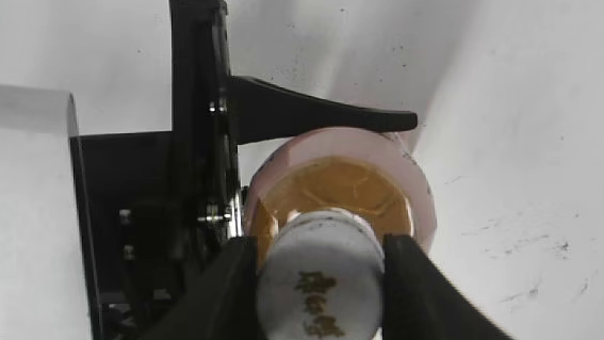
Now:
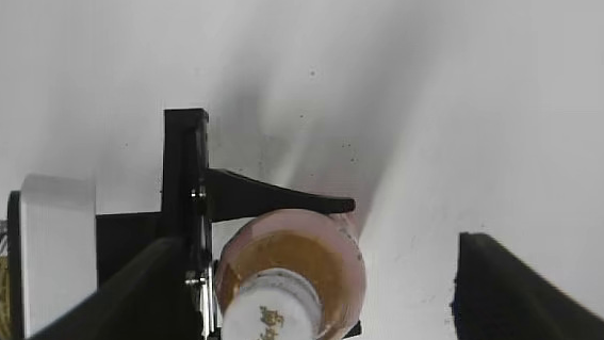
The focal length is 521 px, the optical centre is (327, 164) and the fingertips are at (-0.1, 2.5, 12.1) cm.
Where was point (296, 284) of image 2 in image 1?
[351, 231]
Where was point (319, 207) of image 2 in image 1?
[371, 124]
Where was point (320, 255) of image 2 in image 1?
[379, 191]
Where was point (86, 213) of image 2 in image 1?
[57, 138]
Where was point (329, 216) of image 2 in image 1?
[386, 136]
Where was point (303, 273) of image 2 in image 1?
[358, 214]
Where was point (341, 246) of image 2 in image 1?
[406, 176]
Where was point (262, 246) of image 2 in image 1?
[304, 177]
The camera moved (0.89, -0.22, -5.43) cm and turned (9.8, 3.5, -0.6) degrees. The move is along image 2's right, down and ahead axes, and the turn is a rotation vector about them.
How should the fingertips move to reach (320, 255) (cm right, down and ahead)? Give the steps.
Same point in image 1: (379, 191)
Lens distortion: small
With the camera's turn undone = (379, 191) rotated by (-9.8, -3.5, 0.6) degrees = (347, 282)
Shift in x = 347 - 320 = 27 px
Pixels from centre = 347 - 327 = 20 px
Depth = (focal length × move right - pixels from centre × move ahead) / shift = (521 × 0.89 - 20 × (-5.43)) / 27 = (463.69 - (-108.6)) / 27 = 572.29 / 27 = 21.2 cm
Right of the camera = (x - centre x) × depth / focal length = (320 - 327) × 21.2 / 521 = -0.3 cm
Down from the camera = (y - centre y) × depth / focal length = (255 - 164) × 21.2 / 521 = 3.7 cm
From the fingertips = (right, down, depth) - fingertips = (-0.3, 3.7, 21.2) - (-0.1, 2.5, 12.1) = (-0.2, 1.2, 9.1) cm
Between the fingers? no
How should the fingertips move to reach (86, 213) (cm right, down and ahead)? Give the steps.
Same point in image 1: (57, 138)
Lens distortion: small
With the camera's turn undone = (57, 138) rotated by (-9.8, -3.5, 0.6) degrees = (13, 225)
Shift in x = 13 - 86 = -73 px
Pixels from centre = 13 - 327 = -314 px
Depth = (focal length × move right - pixels from centre × move ahead) / shift = (521 × 0.89 - (-314) × (-5.43)) / (-73) = (463.69 - 1705.02) / (-73) = -1241.33 / (-73) = 17.0 cm
Right of the camera = (x - centre x) × depth / focal length = (86 - 327) × 17.0 / 521 = -7.9 cm
Down from the camera = (y - centre y) × depth / focal length = (213 - 164) × 17.0 / 521 = 1.6 cm
From the fingertips = (right, down, depth) - fingertips = (-7.9, 1.6, 17.0) - (-0.1, 2.5, 12.1) = (-7.8, -0.9, 4.9) cm
Between the fingers? no
